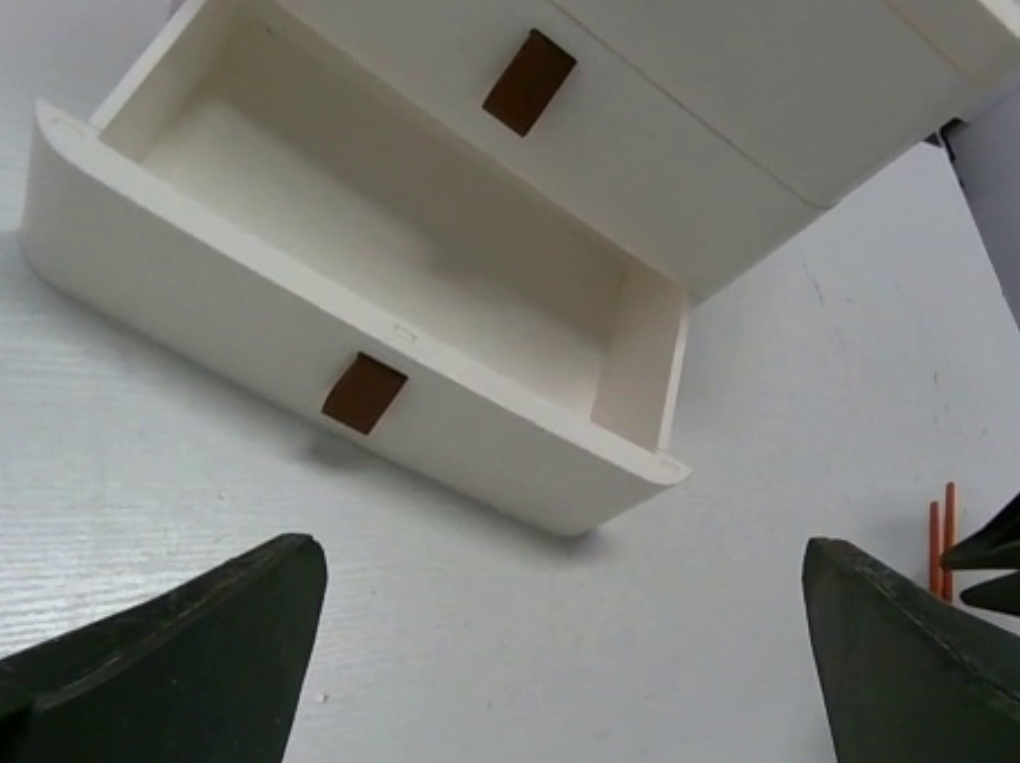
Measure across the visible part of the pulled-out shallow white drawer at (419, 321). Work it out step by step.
True size ≈ 24.1 cm
Opposite edges: (108, 104), (660, 489)
Size in the image = √((660 − 108)² + (489 − 104)²) = 673 px
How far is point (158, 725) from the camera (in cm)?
9.6
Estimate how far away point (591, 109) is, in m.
0.348
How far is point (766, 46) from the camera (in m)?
0.310
